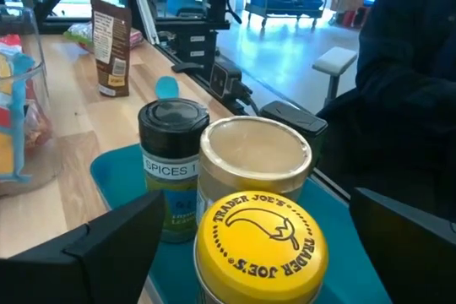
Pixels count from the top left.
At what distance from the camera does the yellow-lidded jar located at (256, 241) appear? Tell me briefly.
The camera is 93 mm from the yellow-lidded jar located at (256, 241).
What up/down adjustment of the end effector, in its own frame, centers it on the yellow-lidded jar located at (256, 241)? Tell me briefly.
The yellow-lidded jar located at (256, 241) is 4 mm down.
